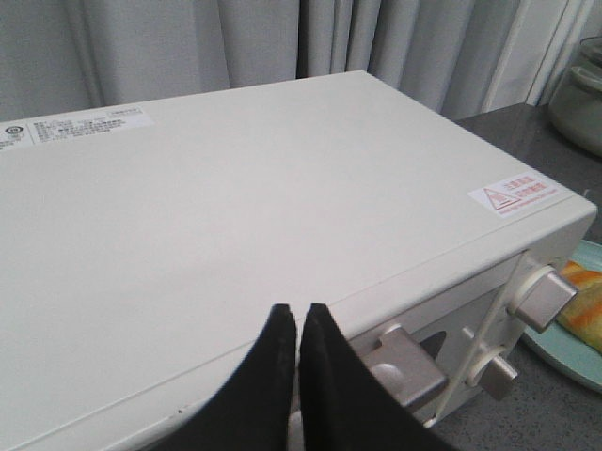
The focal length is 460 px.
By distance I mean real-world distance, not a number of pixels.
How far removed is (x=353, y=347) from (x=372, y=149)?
0.447ft

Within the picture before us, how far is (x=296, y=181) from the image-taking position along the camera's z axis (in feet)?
0.79

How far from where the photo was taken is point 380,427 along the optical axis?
0.214 feet

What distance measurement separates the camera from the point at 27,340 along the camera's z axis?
5.86 inches

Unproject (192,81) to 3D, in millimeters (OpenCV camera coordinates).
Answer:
(-110, -126, 469)

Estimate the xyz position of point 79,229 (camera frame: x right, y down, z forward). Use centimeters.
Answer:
(-9.2, 1.0, 19.2)

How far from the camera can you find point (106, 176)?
22.4cm

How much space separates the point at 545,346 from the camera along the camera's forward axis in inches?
16.28

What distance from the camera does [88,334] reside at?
6.03 inches

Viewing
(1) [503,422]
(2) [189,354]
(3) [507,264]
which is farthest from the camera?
(1) [503,422]

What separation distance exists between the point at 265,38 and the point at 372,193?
34.8cm

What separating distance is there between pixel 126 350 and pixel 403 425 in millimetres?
110

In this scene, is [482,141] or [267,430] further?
[482,141]

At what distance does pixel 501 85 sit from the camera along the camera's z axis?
833 mm

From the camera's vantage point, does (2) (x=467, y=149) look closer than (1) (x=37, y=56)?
Yes

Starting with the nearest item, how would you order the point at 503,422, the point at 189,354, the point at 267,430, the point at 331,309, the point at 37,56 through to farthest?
1. the point at 267,430
2. the point at 189,354
3. the point at 331,309
4. the point at 503,422
5. the point at 37,56

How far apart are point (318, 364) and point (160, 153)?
188 mm

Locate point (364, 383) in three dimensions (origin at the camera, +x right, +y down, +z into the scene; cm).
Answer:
(1.0, 3.0, 7.8)

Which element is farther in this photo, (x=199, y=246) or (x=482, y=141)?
(x=482, y=141)

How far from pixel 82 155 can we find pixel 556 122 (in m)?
0.76

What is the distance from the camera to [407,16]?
0.61 metres

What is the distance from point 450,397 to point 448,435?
63 millimetres

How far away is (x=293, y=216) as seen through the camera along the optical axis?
0.22 meters
